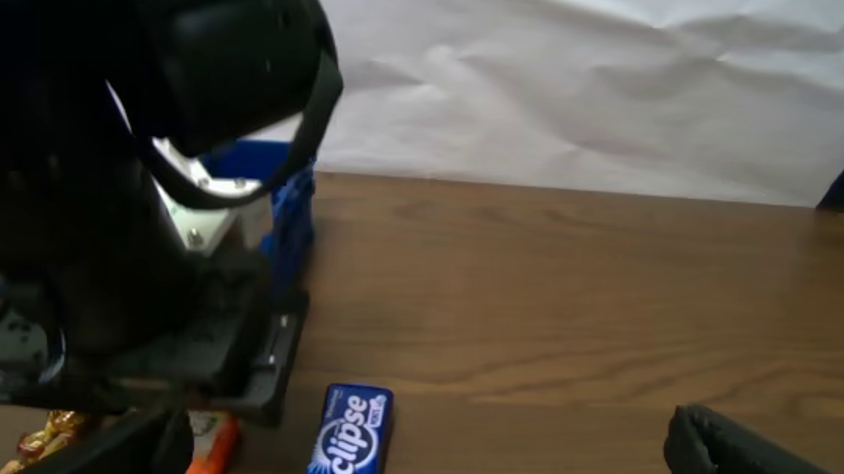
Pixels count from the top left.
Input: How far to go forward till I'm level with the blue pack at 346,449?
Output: 103 mm.
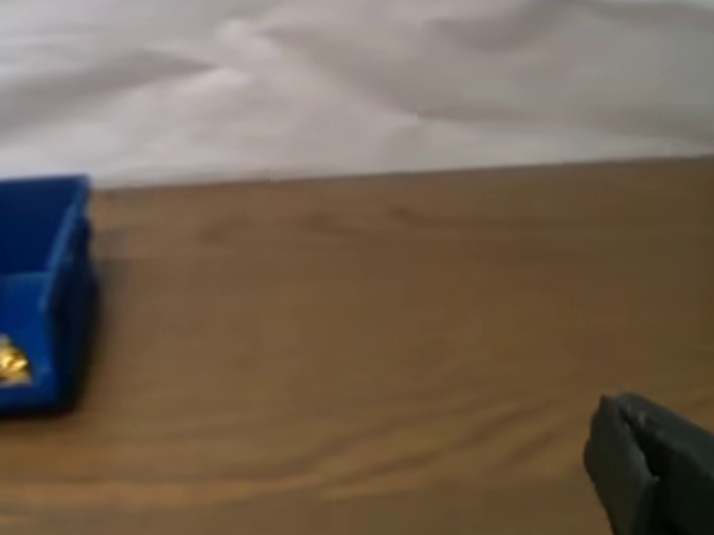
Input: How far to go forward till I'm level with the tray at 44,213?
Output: 366 mm.
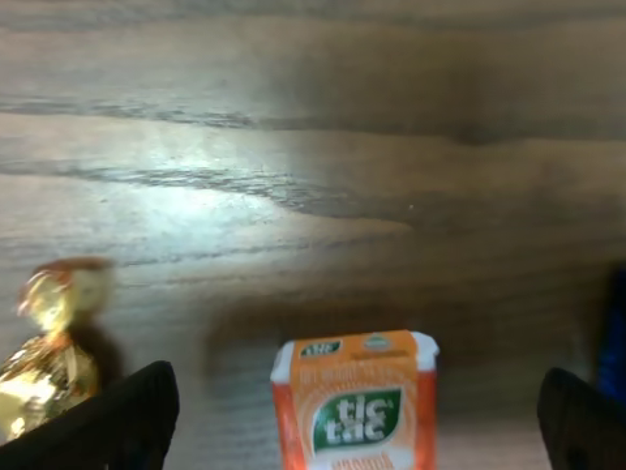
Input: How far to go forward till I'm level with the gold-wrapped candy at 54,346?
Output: 7 mm.
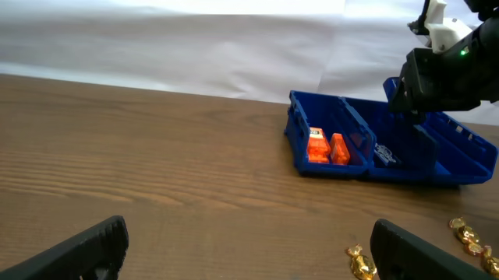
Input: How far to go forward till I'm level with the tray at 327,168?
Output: 261 mm.
